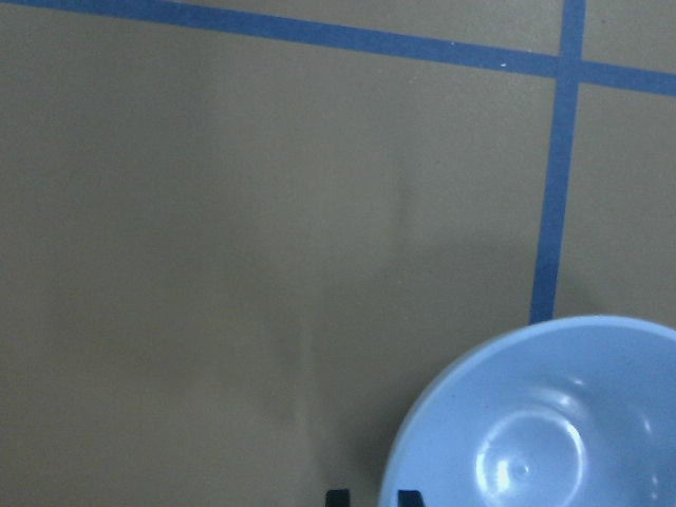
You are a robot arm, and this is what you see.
I'd like the distance from the camera to the point at (619, 374). Measure in inches.

about 7 inches

I'd like the distance from the camera to the point at (223, 34). Measure in inches.

about 8 inches

I'd like the distance from the camera to the point at (135, 344). Measure in inches.

about 8 inches

I'd like the distance from the camera to the point at (220, 292). Measure in inches.

about 8 inches

